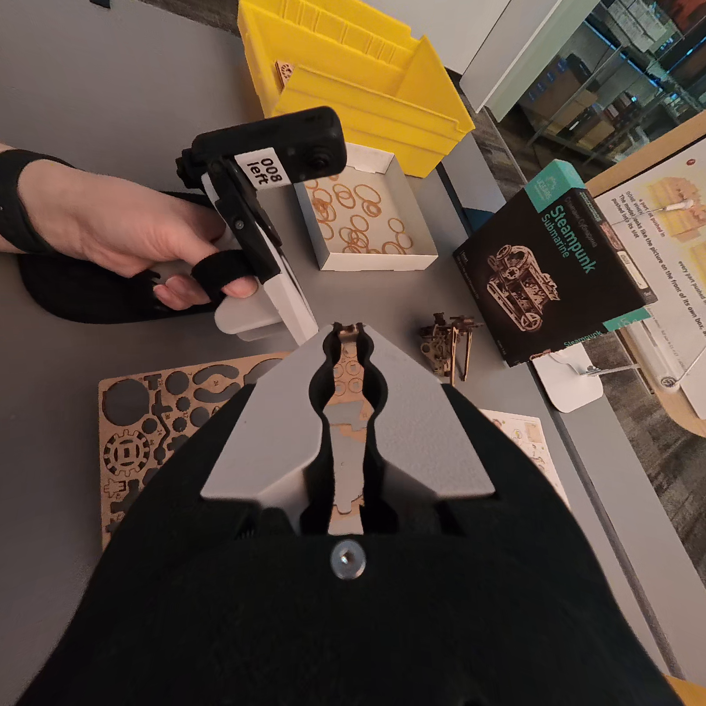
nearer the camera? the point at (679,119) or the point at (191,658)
The point at (191,658)
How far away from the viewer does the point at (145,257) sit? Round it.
20 cm
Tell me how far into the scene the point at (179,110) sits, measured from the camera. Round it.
35 cm
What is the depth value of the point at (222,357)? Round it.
27 cm
